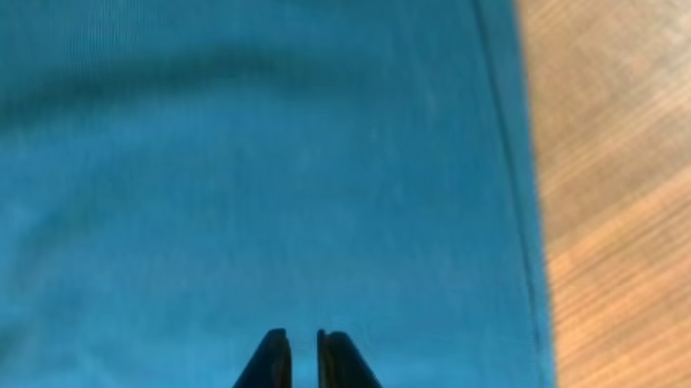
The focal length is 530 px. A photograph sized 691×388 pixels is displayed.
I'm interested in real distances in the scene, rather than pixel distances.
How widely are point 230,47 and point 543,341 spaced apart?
6.83 inches

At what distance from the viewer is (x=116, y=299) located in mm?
231

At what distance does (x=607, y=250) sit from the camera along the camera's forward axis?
20.4 cm

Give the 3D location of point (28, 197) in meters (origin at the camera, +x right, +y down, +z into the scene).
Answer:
(-0.128, 0.001, 0.206)

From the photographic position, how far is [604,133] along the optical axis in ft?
0.592

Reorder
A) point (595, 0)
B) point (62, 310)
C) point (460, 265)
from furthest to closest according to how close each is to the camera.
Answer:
point (62, 310)
point (460, 265)
point (595, 0)

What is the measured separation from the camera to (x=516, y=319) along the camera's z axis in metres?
0.223

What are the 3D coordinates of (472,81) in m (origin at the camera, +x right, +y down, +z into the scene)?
(0.041, -0.037, 0.173)

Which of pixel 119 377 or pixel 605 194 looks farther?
pixel 119 377

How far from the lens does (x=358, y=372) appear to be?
0.076 metres

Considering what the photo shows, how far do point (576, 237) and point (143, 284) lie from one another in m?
0.176

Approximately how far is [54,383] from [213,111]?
0.179 meters

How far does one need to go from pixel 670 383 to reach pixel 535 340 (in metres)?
0.063

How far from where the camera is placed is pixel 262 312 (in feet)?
0.750

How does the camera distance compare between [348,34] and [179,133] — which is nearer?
[348,34]

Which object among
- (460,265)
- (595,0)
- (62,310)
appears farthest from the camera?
(62,310)

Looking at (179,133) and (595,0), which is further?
(179,133)

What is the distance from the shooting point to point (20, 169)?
0.199 metres

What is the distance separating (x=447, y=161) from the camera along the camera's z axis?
7.42 inches

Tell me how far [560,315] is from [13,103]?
0.745ft

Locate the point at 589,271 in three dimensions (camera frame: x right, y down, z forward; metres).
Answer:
(0.093, 0.030, 0.209)

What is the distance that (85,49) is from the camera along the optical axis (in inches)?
6.82

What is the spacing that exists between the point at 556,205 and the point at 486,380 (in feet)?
0.303
